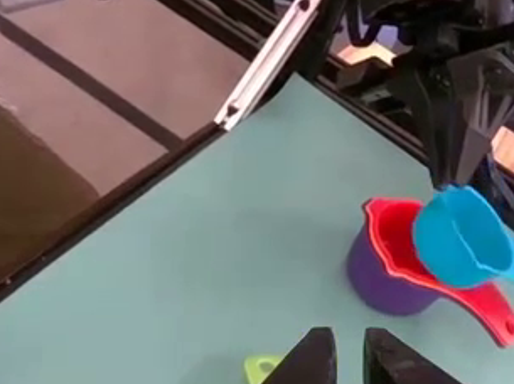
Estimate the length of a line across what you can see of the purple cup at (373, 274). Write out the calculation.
True span ≈ 7.2 cm
Edges: (349, 252), (417, 313)
Span in pixels = sqrt((417 - 349)^2 + (313 - 252)^2) = 91 px
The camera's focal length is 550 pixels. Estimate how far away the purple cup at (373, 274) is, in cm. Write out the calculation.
Distance from the camera = focal length * true span / span in pixels = 550 * 7.2 / 91 = 43.5 cm
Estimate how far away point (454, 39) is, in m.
0.339
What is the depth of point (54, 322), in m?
0.351
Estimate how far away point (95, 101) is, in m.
1.590
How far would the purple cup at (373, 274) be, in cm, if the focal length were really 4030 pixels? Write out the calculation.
Distance from the camera = focal length * true span / span in pixels = 4030 * 7.2 / 91 = 318.9 cm
